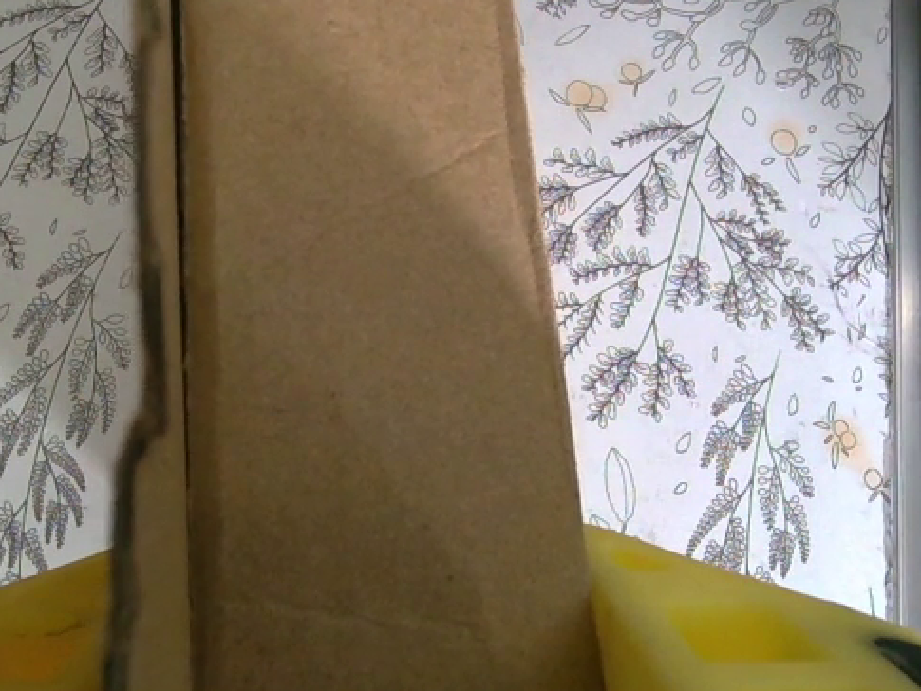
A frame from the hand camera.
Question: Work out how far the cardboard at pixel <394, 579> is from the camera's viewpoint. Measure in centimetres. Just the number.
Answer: 6.8

